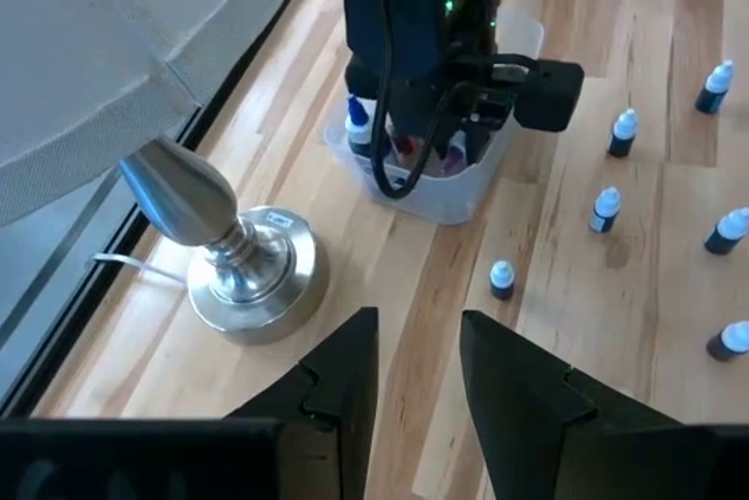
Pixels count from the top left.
Which of the blue-capped bottle at (717, 85) or the white cap at (741, 335) would a wiper moving upward from the image's bottom border reach sooner? Format: JSON Answer: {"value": "the white cap"}
To keep clear of the white cap at (741, 335), which way should the gripper head, left or right, from the camera's view? Format: JSON Answer: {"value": "left"}
Turn the image a quarter turn anticlockwise: which of the blue-capped bottle at (717, 85) or the white cap at (741, 335) is then nearer the right-hand edge? Format: JSON Answer: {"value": "the white cap"}
Taking x to grow rightward, would the offset dx = x_centre - x_object for the blue-capped bottle at (717, 85) be negative or positive? Format: JSON Answer: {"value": "negative"}
Which half of the picture would contain the blue-capped bottle at (717, 85), right or left, after a flip that keeps the top and bottom edges where they are? Format: JSON Answer: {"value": "left"}
To centre the white cap at (741, 335) in the frame, would a left or right pan of the camera help? Format: JSON Answer: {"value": "right"}
